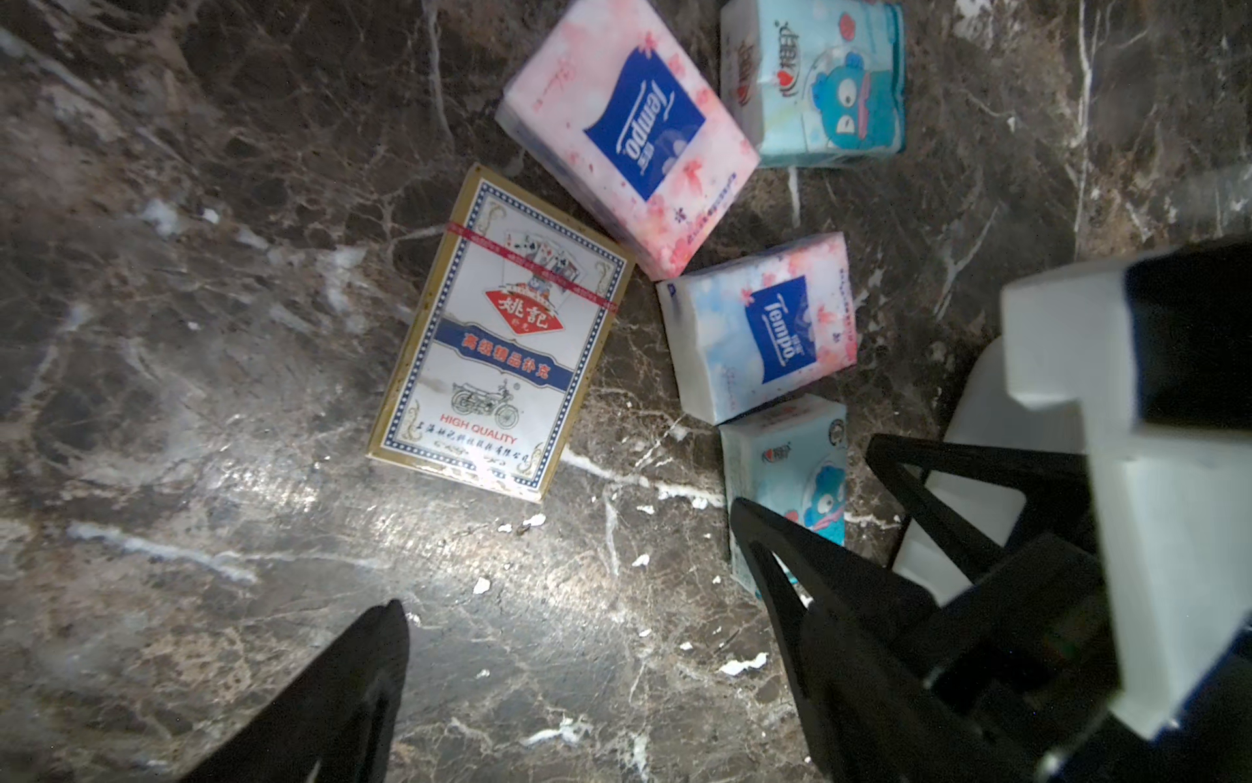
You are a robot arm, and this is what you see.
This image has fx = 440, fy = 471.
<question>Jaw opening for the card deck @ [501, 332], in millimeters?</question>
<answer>56 mm</answer>
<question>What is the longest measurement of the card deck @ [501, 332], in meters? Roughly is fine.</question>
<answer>0.09 m</answer>
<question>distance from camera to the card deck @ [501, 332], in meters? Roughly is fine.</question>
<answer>0.14 m</answer>
